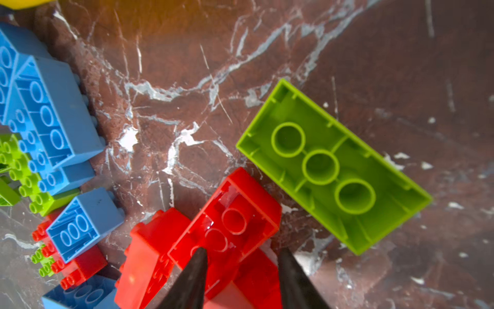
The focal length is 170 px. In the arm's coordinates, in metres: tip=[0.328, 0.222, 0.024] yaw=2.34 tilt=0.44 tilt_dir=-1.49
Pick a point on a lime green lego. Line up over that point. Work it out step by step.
Lime green lego: at (361, 197)
Going straight down, the gripper lands at: (242, 254)
Error right in the picture ≈ 0.051 m
Error up in the picture ≈ 0.040 m
Picture right, in the arm's axes = (cos(yaw), sin(yaw)) = (cos(2.34), sin(2.34)) = (-0.696, 0.718)
Picture up, in the arm's axes = (-sin(yaw), cos(yaw)) = (-0.718, -0.696)
Move = error right · picture right + error up · picture up = 0.051 · (-0.696, 0.718) + 0.040 · (-0.718, -0.696) = (-0.064, 0.009) m
Target = tip + move = (0.328, 0.222) + (-0.064, 0.009) = (0.264, 0.231) m
Length of the move = √((-0.064)² + 0.009²) = 0.065 m
Lined up before moving (within 0.02 m)? 0.065 ≥ 0.02, so no
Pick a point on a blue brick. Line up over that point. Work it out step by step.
Blue brick: at (91, 216)
Going straight down, the gripper lands at: (242, 254)
Error right in the picture ≈ -0.112 m
Error up in the picture ≈ 0.002 m
Picture right, in the arm's axes = (cos(yaw), sin(yaw)) = (cos(2.34), sin(2.34)) = (-0.696, 0.718)
Picture up, in the arm's axes = (-sin(yaw), cos(yaw)) = (-0.718, -0.696)
Move = error right · picture right + error up · picture up = -0.112 · (-0.696, 0.718) + 0.002 · (-0.718, -0.696) = (0.077, -0.082) m
Target = tip + move = (0.328, 0.222) + (0.077, -0.082) = (0.405, 0.140) m
Length of the move = √(0.077² + (-0.082)²) = 0.112 m
Lined up before moving (within 0.02 m)? 0.112 ≥ 0.02, so no
